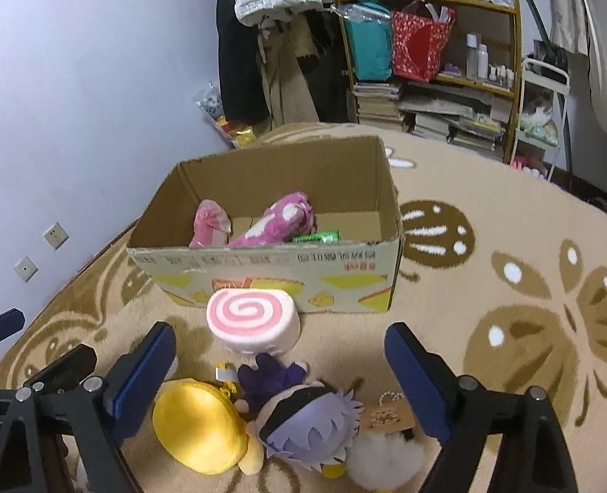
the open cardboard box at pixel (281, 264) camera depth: 21.3 cm
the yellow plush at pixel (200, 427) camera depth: 17.2 cm
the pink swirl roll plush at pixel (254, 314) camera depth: 22.9 cm
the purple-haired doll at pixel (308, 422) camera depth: 16.5 cm
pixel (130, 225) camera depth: 109.8 cm
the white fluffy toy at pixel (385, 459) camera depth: 14.3 cm
